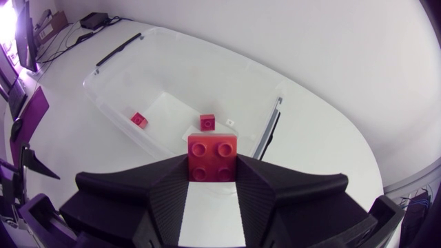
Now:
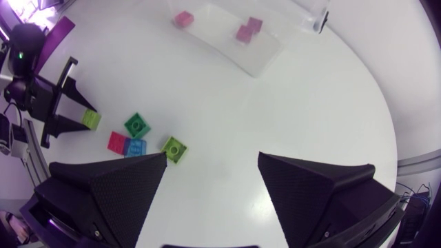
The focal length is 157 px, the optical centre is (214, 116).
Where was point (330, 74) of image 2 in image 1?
[294, 149]
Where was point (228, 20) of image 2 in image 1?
[181, 113]
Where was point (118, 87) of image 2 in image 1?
hidden
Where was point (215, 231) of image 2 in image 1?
out of view
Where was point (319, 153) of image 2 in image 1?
hidden
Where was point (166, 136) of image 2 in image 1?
hidden
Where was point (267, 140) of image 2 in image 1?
[223, 235]
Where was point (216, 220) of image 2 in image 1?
out of view
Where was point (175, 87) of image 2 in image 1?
hidden
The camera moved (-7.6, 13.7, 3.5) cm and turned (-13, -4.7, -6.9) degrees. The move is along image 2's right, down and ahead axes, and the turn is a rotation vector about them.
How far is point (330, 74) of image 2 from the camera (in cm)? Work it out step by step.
Match in image 1: (294, 149)
Lens distortion: too large to triangulate
Depth ≈ 31.6 cm
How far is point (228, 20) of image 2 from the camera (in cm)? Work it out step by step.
Match in image 1: (181, 113)
Lens distortion: too large to triangulate
Depth ≈ 33.2 cm
